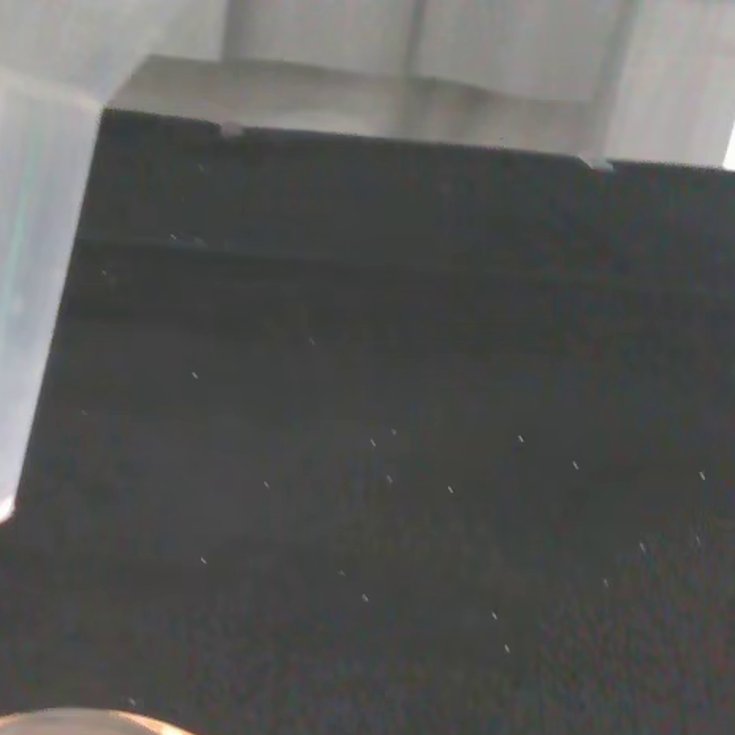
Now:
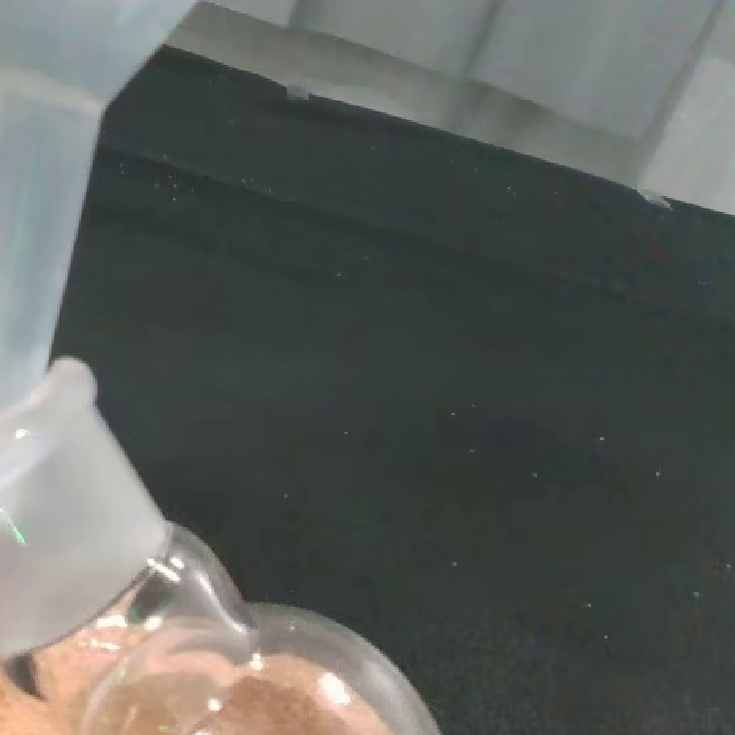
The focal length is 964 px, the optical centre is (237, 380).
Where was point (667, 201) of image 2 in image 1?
[611, 164]
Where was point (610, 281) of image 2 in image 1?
[551, 266]
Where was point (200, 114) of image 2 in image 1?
[135, 176]
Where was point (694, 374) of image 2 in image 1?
[635, 349]
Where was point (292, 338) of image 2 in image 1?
[225, 394]
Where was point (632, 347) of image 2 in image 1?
[571, 334]
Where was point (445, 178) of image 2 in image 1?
[384, 190]
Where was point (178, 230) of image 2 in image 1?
[112, 304]
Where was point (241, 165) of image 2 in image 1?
[177, 221]
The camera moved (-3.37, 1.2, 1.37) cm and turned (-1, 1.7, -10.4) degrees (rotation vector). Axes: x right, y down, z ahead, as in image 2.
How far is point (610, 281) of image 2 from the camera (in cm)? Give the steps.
In image 1: (551, 266)
Lens distortion: small
Corrected for the turn = (551, 266) rotated by (1, -1.7, 10.4) degrees = (537, 306)
Shift in x = 537 - 610 = -73 px
Pixels from centre = 537 - 237 = 300 px
Depth = (focal length * move right - pixels from centre * move ahead) / shift = (964 * (-3.37) - 300 * 1.37) / (-73) = (-3248.68 - 411) / (-73) = -3659.68 / (-73) = 50.1 cm
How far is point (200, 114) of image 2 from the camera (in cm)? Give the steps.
In image 1: (135, 176)
Lens distortion: small
Corrected for the turn = (135, 176) rotated by (1, -1.7, 10.4) degrees = (146, 140)
Shift in x = 146 - 200 = -54 px
Pixels from centre = 146 - 237 = -91 px
Depth = (focal length * move right - pixels from centre * move ahead) / shift = (964 * (-3.37) - (-91) * 1.37) / (-54) = (-3248.68 - (-124.67)) / (-54) = -3124.01 / (-54) = 57.9 cm
